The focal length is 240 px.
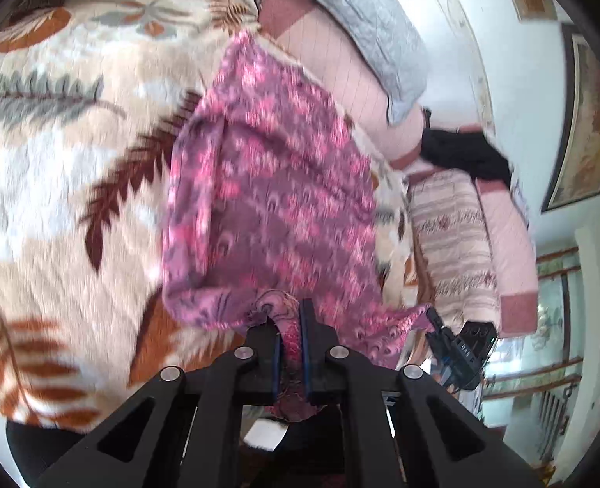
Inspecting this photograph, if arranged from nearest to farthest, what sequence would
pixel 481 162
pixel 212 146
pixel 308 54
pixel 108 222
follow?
pixel 108 222, pixel 212 146, pixel 308 54, pixel 481 162

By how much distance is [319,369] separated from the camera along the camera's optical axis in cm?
7.5

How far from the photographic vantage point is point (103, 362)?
107 mm

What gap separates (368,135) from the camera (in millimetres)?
691

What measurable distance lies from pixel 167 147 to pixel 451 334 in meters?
0.418

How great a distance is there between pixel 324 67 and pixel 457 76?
664 mm

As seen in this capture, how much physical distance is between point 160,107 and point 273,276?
0.679 ft

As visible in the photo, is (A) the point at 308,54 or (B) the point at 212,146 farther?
(A) the point at 308,54

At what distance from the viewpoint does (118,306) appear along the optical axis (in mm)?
127

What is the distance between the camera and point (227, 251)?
0.213 meters

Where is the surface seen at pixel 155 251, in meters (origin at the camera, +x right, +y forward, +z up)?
(-0.108, 0.157, -0.006)

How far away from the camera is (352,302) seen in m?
0.372

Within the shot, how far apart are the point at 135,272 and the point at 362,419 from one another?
0.541ft

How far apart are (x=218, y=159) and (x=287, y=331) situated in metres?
0.188

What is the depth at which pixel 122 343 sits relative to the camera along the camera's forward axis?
4.84 inches

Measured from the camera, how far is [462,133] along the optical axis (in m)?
0.754

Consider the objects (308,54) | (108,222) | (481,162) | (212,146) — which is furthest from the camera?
(481,162)

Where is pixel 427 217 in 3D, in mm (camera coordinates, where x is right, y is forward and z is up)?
(500, 840, 105)

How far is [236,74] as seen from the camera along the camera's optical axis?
25.2cm

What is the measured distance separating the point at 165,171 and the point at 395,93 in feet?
2.015

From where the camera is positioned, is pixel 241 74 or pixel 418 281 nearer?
pixel 241 74

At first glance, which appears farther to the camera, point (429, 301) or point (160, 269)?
point (429, 301)

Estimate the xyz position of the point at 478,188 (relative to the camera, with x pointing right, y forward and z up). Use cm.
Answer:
(71.9, 75.2, 22.2)
